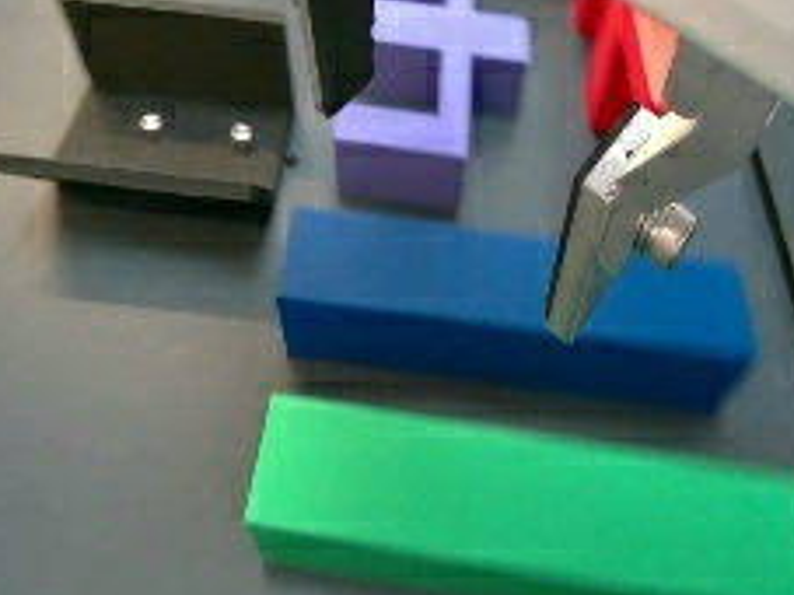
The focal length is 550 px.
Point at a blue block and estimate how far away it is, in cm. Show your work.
Position in the image: (365, 288)
Opposite edges: (280, 278), (755, 341)
Apparent span = sqrt((755 - 280)**2 + (341 - 278)**2) = 479 px
Physical span ~ 19.8 cm
Distance from the camera = focal length * physical span / apparent span = 550 * 19.8 / 479 = 22.7 cm
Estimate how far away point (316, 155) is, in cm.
30.9
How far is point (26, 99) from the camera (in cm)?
31.6
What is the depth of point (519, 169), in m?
0.313
